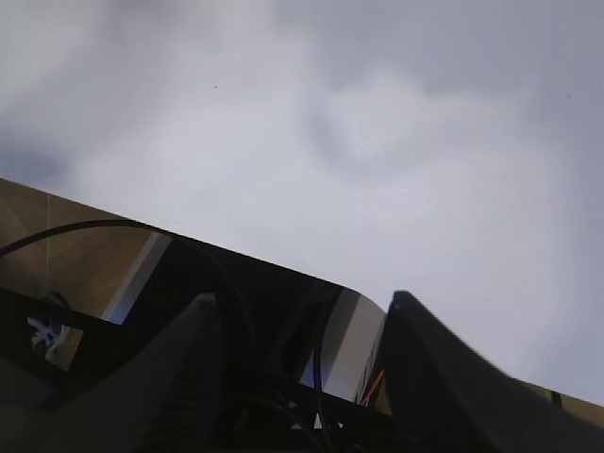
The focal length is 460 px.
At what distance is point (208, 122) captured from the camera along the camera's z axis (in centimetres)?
28.6

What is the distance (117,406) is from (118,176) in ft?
0.875

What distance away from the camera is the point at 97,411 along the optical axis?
0.070m

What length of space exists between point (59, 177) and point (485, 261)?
0.939 ft

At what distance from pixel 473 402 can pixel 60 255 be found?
4.781 ft

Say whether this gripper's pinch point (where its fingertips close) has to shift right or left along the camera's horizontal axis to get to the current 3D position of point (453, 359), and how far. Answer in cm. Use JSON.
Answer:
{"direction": "right", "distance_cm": 2.8}

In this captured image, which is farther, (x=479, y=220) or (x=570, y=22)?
(x=479, y=220)

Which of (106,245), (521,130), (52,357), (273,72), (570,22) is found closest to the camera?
(570,22)

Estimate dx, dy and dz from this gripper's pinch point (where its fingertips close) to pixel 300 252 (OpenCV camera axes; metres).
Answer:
(-0.001, 0.003, 0.178)

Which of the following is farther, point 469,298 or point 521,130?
point 469,298

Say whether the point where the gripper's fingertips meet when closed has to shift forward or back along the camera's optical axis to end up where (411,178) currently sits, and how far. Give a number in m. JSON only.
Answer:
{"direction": "forward", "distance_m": 0.146}

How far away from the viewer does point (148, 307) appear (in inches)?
23.15

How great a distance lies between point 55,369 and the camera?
531mm

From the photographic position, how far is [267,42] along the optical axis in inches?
10.31

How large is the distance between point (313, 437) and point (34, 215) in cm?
119.2

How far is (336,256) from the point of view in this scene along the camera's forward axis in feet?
0.964

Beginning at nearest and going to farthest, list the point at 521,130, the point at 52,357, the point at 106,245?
the point at 521,130 → the point at 52,357 → the point at 106,245

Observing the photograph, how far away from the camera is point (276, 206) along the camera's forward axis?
293mm

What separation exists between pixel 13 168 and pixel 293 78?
0.713ft

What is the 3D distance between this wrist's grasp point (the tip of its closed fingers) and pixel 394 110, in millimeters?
166

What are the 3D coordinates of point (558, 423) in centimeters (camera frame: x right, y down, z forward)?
(3.5, 3.0, 6.5)

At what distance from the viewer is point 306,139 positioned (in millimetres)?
274

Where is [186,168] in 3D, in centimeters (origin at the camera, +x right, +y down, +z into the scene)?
(-7.6, -2.6, 30.0)

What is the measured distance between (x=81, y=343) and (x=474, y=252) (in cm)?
47.2

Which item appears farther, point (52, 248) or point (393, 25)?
point (52, 248)

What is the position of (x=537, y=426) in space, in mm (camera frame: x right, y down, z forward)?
(32, 30, 64)

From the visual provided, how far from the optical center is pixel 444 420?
77 millimetres
